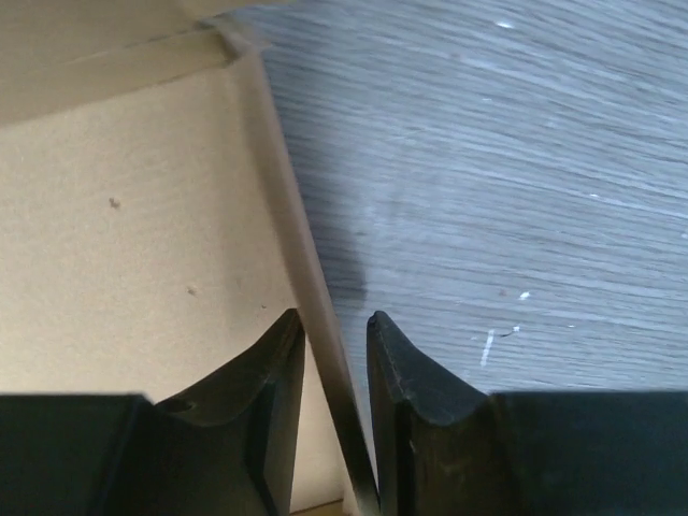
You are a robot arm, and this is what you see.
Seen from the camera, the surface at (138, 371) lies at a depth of 6.2 inches.
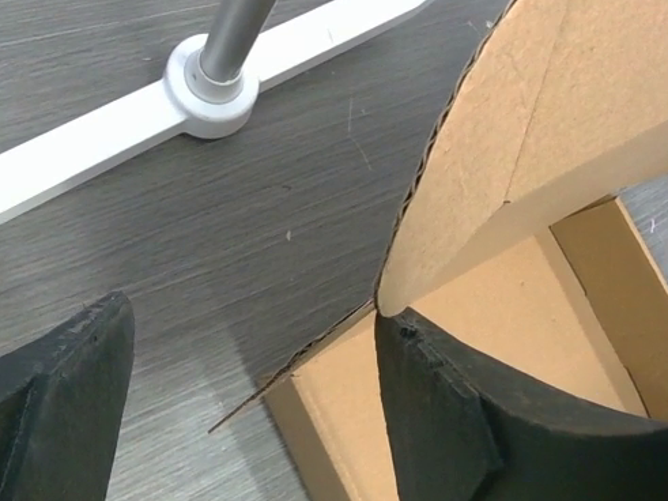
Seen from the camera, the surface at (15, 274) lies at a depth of 11.9 inches.
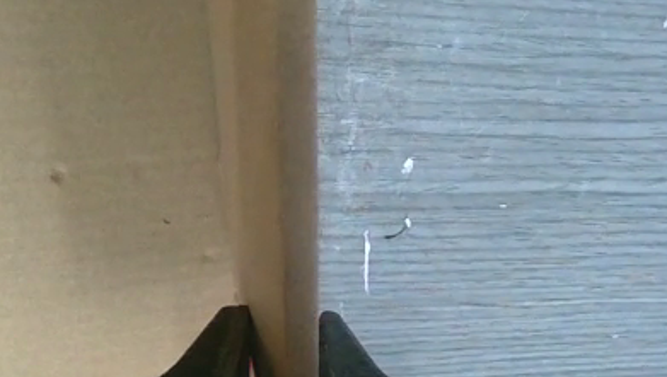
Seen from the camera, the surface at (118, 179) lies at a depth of 5.8 inches.
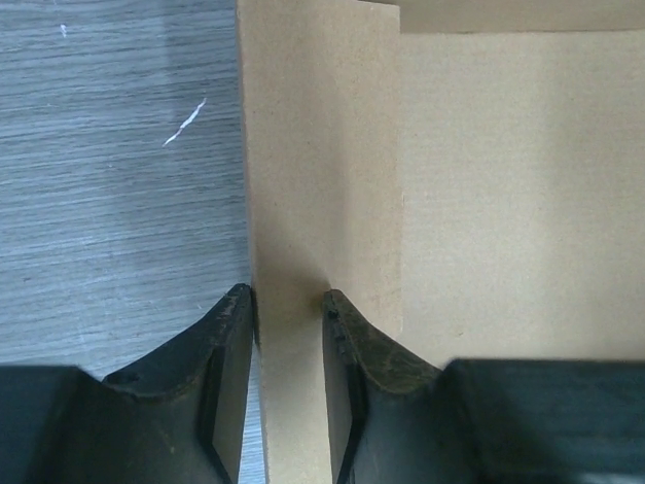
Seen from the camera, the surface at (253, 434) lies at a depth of 8.6 inches.
